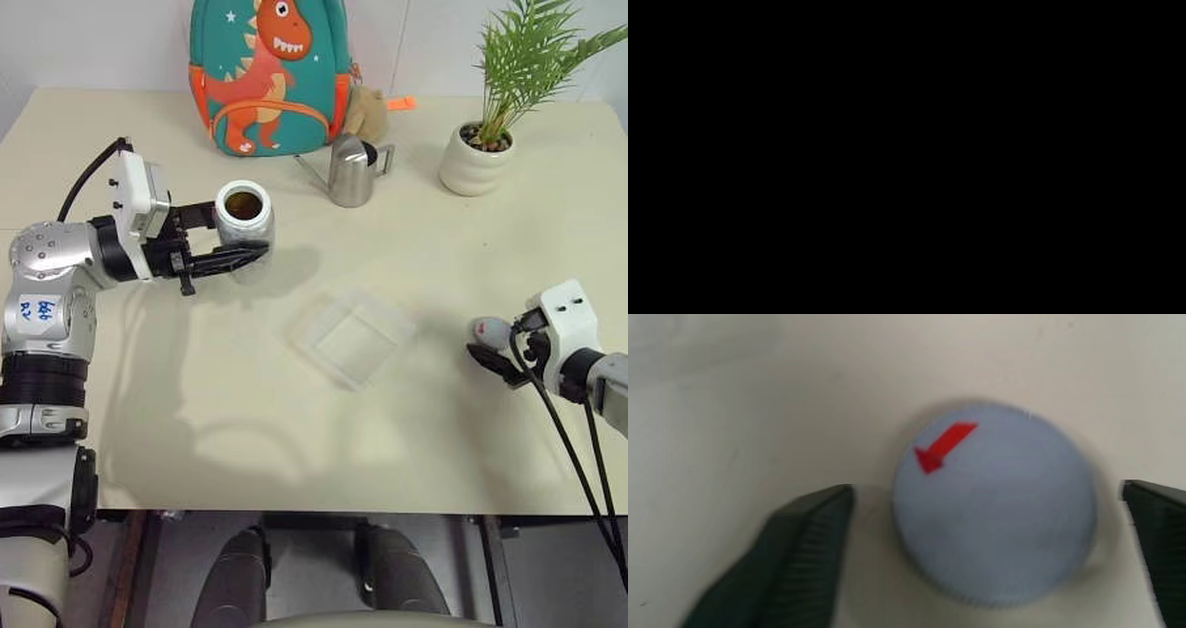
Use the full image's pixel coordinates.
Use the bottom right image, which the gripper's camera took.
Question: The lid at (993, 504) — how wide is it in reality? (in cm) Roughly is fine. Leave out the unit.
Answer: 5

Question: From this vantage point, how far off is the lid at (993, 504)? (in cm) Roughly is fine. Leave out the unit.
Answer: 9

